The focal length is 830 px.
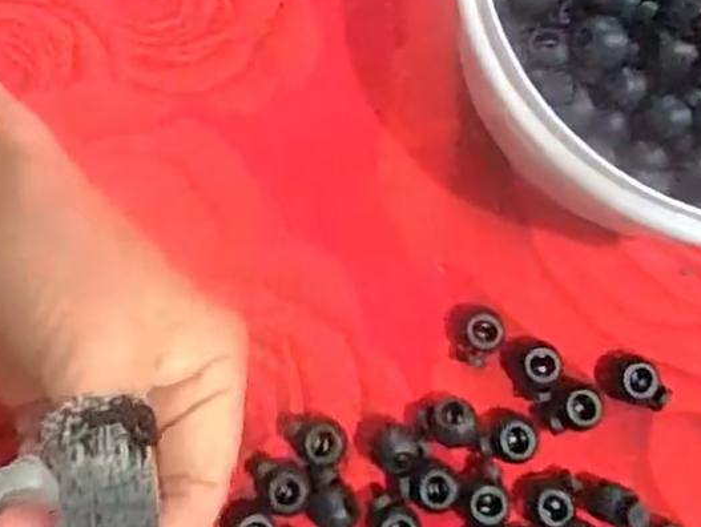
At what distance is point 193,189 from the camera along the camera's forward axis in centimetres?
28.7

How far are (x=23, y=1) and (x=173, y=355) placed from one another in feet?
0.483

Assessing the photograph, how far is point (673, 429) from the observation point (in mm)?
284

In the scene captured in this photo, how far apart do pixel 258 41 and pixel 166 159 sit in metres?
0.054

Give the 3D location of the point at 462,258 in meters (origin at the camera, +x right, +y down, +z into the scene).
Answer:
(0.038, -0.002, 0.288)

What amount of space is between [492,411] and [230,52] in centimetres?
15.4

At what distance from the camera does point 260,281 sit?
28.7cm

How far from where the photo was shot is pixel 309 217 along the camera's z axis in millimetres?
288

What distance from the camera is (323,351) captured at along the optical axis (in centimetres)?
28.6

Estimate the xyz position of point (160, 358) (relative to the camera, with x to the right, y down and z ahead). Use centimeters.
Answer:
(-5.2, 2.5, 23.1)

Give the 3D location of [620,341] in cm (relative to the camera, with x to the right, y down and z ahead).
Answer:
(9.1, 2.6, 28.8)

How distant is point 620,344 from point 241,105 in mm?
154

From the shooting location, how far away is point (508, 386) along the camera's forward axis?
0.285m

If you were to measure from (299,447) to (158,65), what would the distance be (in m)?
0.140

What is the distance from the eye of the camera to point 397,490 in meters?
0.273

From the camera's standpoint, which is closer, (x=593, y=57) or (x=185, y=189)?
(x=593, y=57)

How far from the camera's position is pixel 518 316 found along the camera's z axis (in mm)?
288

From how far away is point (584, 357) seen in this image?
0.287 m

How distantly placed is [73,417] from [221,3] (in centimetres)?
16.1

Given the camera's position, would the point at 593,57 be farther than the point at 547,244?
No

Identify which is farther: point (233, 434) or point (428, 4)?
point (428, 4)
